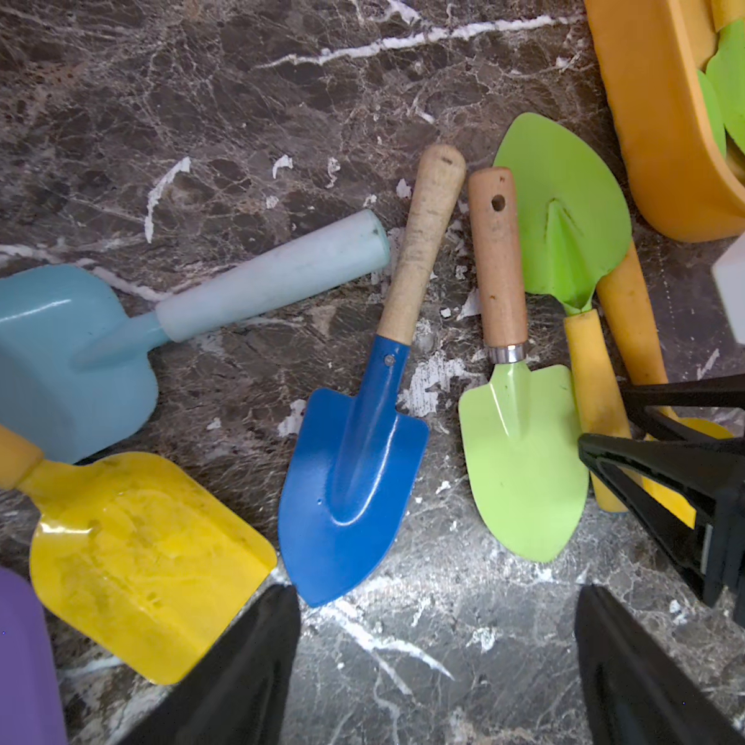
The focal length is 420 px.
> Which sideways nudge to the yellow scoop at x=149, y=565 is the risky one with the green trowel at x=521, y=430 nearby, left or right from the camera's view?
Right.
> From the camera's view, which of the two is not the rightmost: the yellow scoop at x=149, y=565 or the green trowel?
The yellow scoop.
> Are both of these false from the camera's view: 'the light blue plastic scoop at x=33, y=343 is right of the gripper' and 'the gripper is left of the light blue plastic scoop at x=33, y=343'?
Yes.
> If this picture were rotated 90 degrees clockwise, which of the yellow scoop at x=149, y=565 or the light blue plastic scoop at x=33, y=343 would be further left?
The yellow scoop.
